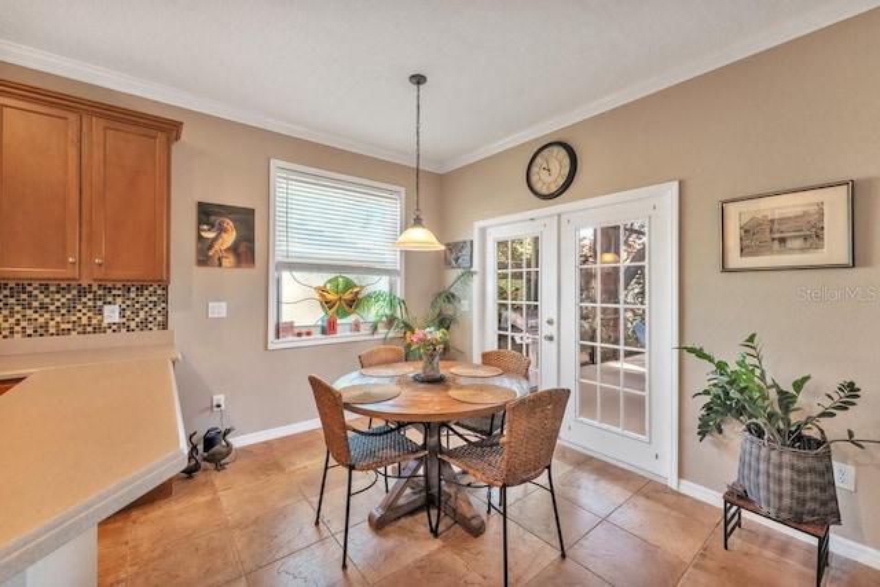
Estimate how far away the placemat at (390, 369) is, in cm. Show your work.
Endpoints: (360, 372), (414, 367)
Real size ~ 35.3 cm
Size in pixels = sqrt((414 - 360)**2 + (372 - 367)**2) = 54 px
Focal length ~ 390 px
Depth = focal length * real size / size in pixels = 390 * 35.3 / 54 = 254.9 cm
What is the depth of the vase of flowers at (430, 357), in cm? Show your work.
Endpoints: (428, 326), (428, 381)
Real size ~ 32.2 cm
Size in pixels = 381 - 326 = 55 px
Depth = focal length * real size / size in pixels = 390 * 32.2 / 55 = 228.3 cm
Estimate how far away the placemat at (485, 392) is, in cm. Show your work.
Endpoints: (448, 394), (516, 394)
Real size ~ 35.0 cm
Size in pixels = 516 - 448 = 68 px
Depth = focal length * real size / size in pixels = 390 * 35.0 / 68 = 200.7 cm
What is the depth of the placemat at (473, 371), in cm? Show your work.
Endpoints: (449, 370), (502, 370)
Real size ~ 34.5 cm
Size in pixels = 502 - 449 = 53 px
Depth = focal length * real size / size in pixels = 390 * 34.5 / 53 = 253.9 cm
